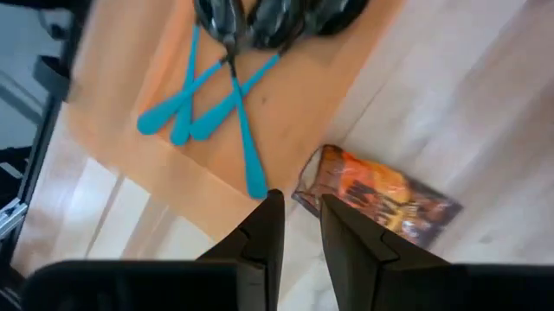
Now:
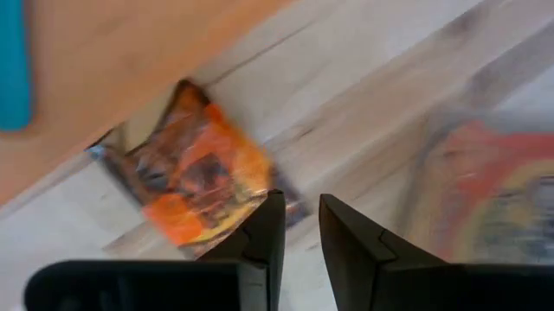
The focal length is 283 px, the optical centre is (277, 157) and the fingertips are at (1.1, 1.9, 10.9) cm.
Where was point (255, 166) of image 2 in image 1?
[393, 180]
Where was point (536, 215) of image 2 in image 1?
out of view
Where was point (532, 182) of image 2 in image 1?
out of view
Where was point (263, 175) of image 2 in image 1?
[402, 186]
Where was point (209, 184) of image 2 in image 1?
[363, 200]
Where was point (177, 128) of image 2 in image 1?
[329, 170]
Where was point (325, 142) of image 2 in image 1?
[448, 144]
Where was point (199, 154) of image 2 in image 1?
[348, 182]
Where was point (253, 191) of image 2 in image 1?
[397, 200]
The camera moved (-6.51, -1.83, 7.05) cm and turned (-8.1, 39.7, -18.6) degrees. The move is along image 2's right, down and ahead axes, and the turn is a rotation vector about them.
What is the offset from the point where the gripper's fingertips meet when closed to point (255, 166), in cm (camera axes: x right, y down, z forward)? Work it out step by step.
In image 1: (393, 180)
Lens distortion: small
With the camera's turn undone = (393, 180) rotated by (8.1, -39.7, 18.6) degrees = (185, 141)
Parallax in x = 185 - 255 = -70 px
Pixels from centre = 185 - 277 = -92 px
Depth = (focal length · move right - pixels from centre · move ahead) / parallax = (283 · (-6.51) - (-92) · 7.05) / (-70) = (-1842.33 - (-648.6)) / (-70) = -1193.73 / (-70) = 17.1 cm
Right of the camera = (x - centre x) · depth / focal length = (255 - 277) · 17.1 / 283 = -1.3 cm
Down from the camera = (y - centre y) · depth / focal length = (166 - 157) · 17.1 / 283 = 0.5 cm
Offset = (right, down, depth) - fingertips = (-1.3, 0.5, 17.1) - (1.1, 1.9, 10.9) = (-2.4, -1.4, 6.2) cm
Is that point where the fingertips would close? no
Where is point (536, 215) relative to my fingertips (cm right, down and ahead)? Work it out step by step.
In image 1: out of view, so can't triangulate
Depth ≈ 13.5 cm
Right of the camera = (x - centre x) · depth / focal length = (536 - 277) · 13.5 / 283 = 12.4 cm
Down from the camera = (y - centre y) · depth / focal length = (215 - 157) · 13.5 / 283 = 2.8 cm
Offset = (right, down, depth) - fingertips = (12.4, 2.8, 13.5) - (1.1, 1.9, 10.9) = (11.3, 0.9, 2.6) cm
Is that point where the fingertips would close? no
